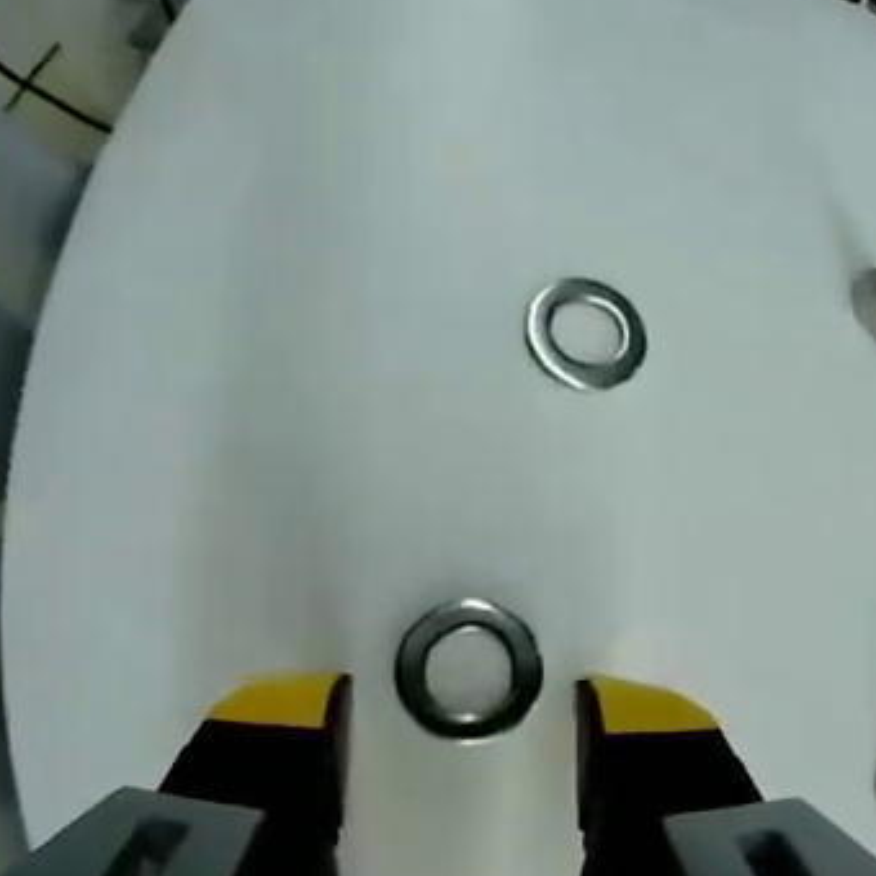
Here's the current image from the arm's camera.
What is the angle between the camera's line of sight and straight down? 18°
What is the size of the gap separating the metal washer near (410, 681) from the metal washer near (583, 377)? 60 mm
